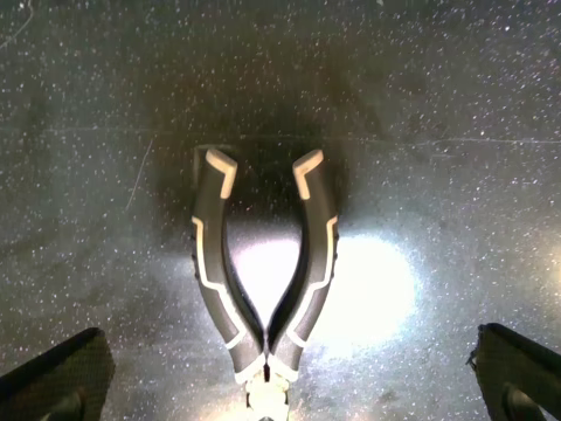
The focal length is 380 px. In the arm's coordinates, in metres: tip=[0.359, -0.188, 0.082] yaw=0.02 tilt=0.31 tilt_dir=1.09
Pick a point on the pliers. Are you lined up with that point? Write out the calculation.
Pliers: at (319, 263)
Spot straight below the gripper: (270, 264)
Offset right in the picture ≈ 0.018 m
Offset up in the picture ≈ 0.005 m
Picture right, in the arm's axes = (cos(yaw), sin(yaw)) = (cos(0.02), sin(0.02)) = (1.000, 0.020)
Picture up, in the arm's axes = (-sin(yaw), cos(yaw)) = (-0.020, 1.000)
Move = offset right × picture right + offset up × picture up = 0.018 × (1.000, 0.020) + 0.005 × (-0.020, 1.000) = (0.018, 0.005) m
Goal = tip + move = (0.359, -0.188) + (0.018, 0.005) = (0.377, -0.183) m
Length of the move = √(0.018² + 0.005²) = 0.019 m
Lined up (within 0.02 m)? 0.019 < 0.02, so yes
